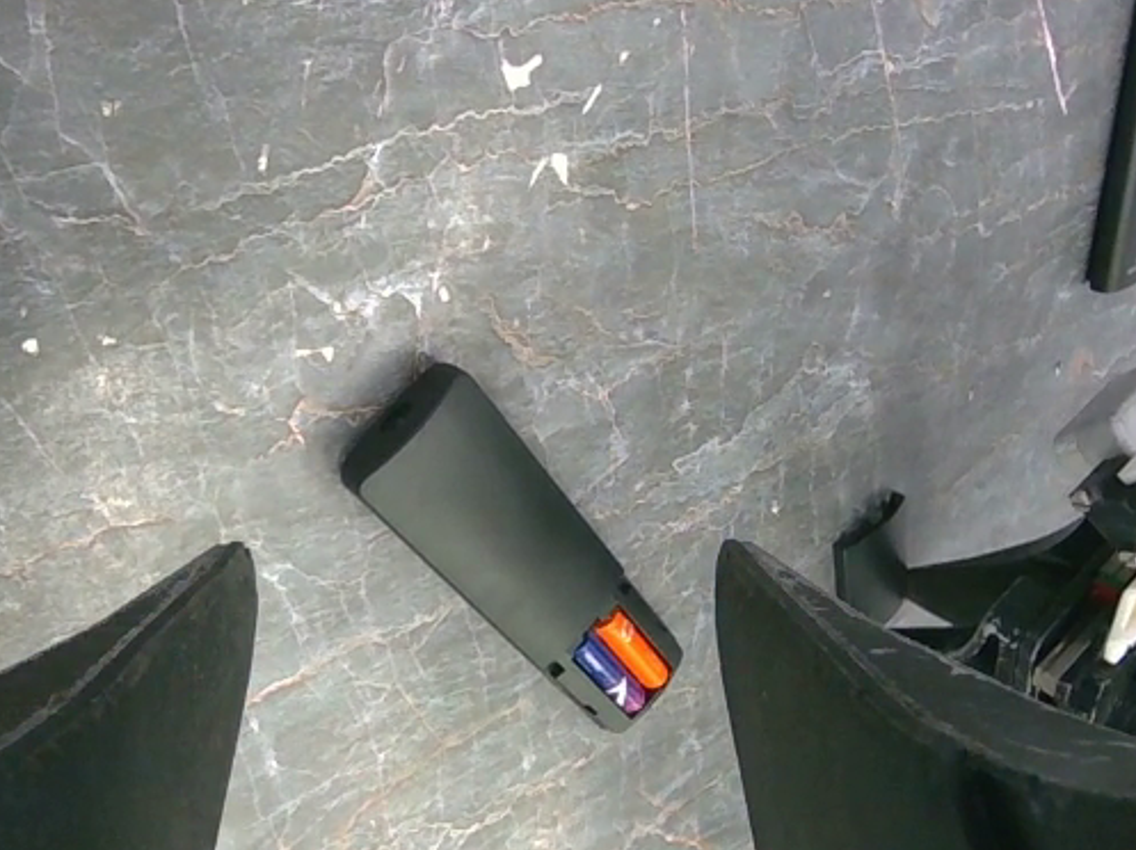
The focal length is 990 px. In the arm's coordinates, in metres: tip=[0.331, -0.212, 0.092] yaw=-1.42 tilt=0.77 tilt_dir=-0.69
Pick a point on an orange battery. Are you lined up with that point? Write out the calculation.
Orange battery: pixel (625, 640)
Going straight down, the gripper lands at: (260, 409)
Error right in the picture ≈ 0.103 m
Error up in the picture ≈ -0.096 m
Picture right, in the arm's axes = (cos(yaw), sin(yaw)) = (cos(-1.42), sin(-1.42)) = (0.150, -0.989)
Picture up, in the arm's axes = (-sin(yaw), cos(yaw)) = (0.989, 0.150)
Move = error right * picture right + error up * picture up = 0.103 * (0.150, -0.989) + (-0.096) * (0.989, 0.150) = (-0.079, -0.116) m
Target = tip + move = (0.331, -0.212) + (-0.079, -0.116) = (0.252, -0.328) m
Length of the move = sqrt((-0.079)^2 + (-0.116)^2) = 0.140 m
Lined up (within 0.02 m)? 0.140 >= 0.02, so no
